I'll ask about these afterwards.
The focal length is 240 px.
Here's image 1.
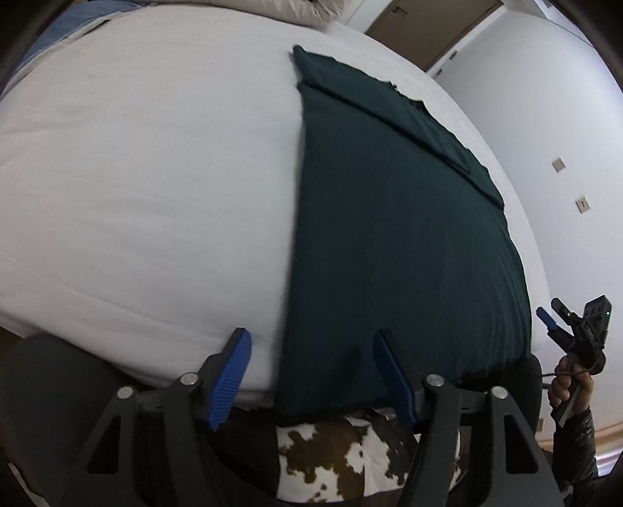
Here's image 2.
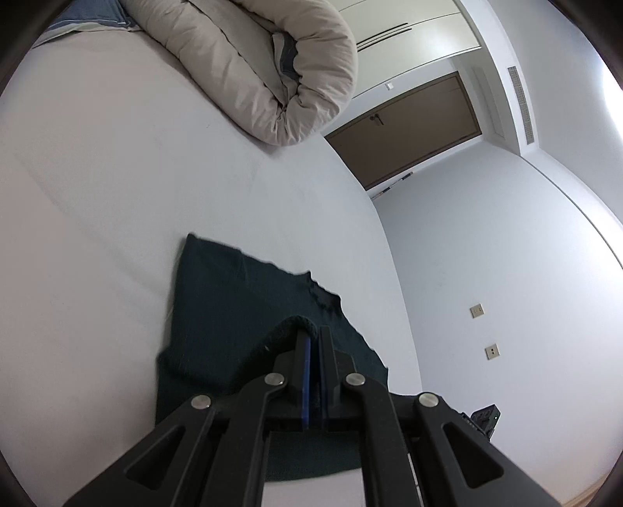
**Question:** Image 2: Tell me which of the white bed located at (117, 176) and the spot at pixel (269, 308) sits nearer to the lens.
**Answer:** the white bed located at (117, 176)

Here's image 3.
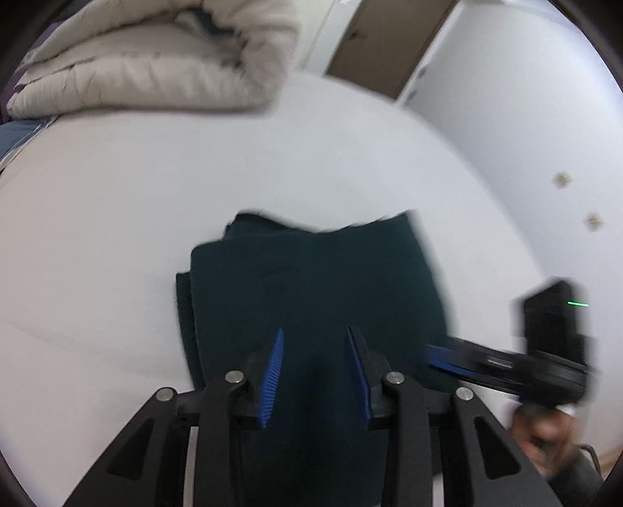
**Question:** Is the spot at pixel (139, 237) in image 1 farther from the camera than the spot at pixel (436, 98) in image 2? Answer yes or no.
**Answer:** no

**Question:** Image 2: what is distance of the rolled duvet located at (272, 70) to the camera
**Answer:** ~0.455 m

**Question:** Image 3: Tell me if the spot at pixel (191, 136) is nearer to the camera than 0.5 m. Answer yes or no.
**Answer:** yes

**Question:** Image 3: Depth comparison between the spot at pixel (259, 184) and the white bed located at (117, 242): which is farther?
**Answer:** the spot at pixel (259, 184)

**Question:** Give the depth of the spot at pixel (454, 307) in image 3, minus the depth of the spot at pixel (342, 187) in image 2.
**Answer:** -0.822 m

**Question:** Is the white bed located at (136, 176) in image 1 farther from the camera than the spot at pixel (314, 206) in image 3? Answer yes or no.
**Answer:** no

